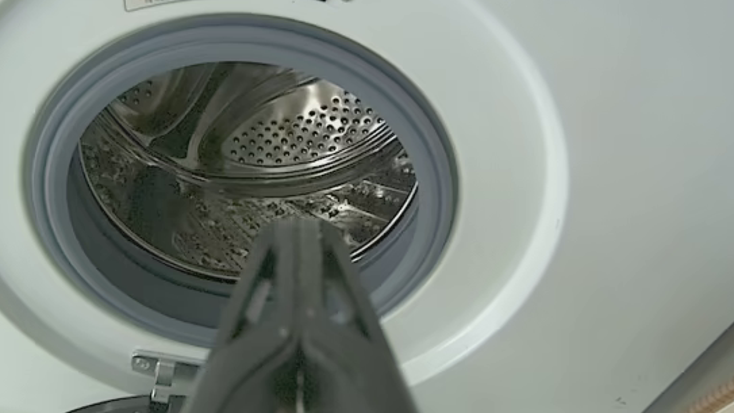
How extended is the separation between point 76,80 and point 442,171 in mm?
272

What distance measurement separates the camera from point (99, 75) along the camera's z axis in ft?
1.426

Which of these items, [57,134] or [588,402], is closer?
[57,134]

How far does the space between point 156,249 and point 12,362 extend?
0.171 m

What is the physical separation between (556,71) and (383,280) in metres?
0.239

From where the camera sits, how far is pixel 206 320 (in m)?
0.630

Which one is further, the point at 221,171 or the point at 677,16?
the point at 221,171

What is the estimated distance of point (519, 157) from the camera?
51.2cm

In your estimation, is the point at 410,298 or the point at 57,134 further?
the point at 410,298

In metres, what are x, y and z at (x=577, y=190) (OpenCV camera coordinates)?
(0.155, -0.012, 0.517)

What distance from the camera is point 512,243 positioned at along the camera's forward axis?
56.6cm

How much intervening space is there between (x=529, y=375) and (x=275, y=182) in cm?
43.4

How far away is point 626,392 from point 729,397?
22.1cm

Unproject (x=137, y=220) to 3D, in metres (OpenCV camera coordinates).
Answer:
(-0.239, 0.014, 0.670)

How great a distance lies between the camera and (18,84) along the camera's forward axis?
433 millimetres

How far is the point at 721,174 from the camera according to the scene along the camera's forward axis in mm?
522

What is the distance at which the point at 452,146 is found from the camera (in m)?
0.505

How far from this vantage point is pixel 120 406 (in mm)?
597

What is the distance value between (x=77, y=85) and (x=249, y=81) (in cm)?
43.9

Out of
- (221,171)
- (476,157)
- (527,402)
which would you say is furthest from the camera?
(221,171)

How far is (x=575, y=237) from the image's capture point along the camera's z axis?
54.8 centimetres

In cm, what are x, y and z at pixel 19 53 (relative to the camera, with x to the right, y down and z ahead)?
(-23.0, -10.2, 41.8)

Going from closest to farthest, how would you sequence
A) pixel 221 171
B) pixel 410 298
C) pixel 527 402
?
1. pixel 410 298
2. pixel 527 402
3. pixel 221 171
